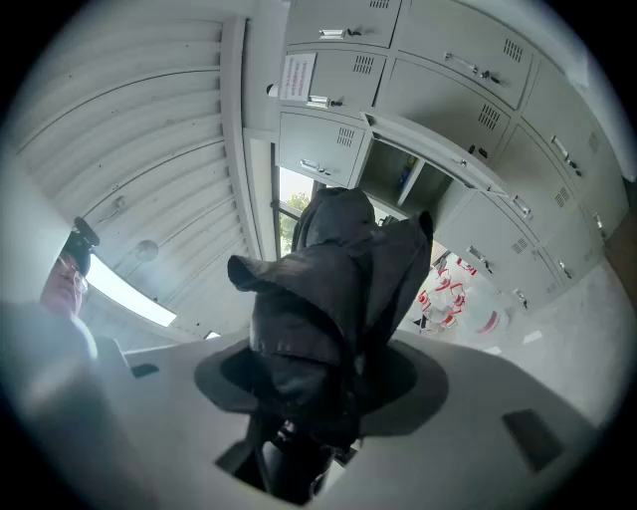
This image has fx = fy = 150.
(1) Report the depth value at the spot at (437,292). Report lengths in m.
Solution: 0.983 metres
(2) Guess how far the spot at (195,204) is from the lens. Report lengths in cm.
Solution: 138.3 centimetres
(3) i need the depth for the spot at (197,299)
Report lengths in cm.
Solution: 204.4 centimetres
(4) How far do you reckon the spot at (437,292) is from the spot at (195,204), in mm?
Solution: 2513 millimetres
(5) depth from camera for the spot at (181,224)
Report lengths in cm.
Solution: 133.4 centimetres
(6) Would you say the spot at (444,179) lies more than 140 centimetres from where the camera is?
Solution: no
